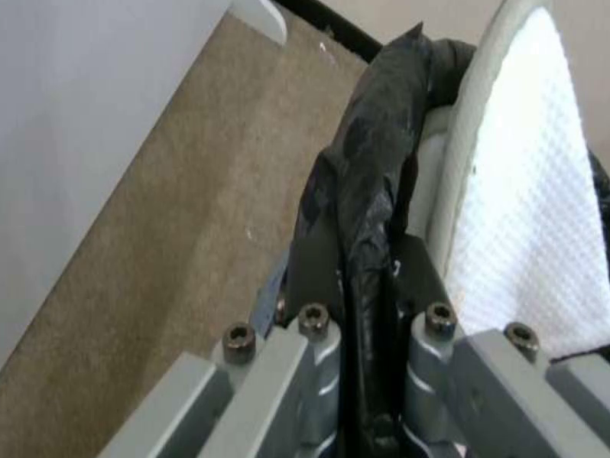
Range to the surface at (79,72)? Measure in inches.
15.6 in.
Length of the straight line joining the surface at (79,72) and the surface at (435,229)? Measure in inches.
15.9 in.
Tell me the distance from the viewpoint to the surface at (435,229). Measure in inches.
5.3 in.
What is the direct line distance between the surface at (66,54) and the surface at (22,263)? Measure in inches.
6.9 in.
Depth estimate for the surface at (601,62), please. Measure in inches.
31.0 in.
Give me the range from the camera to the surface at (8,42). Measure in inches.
11.7 in.
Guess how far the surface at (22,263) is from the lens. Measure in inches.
16.2 in.
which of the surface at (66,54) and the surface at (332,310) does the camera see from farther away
The surface at (66,54).
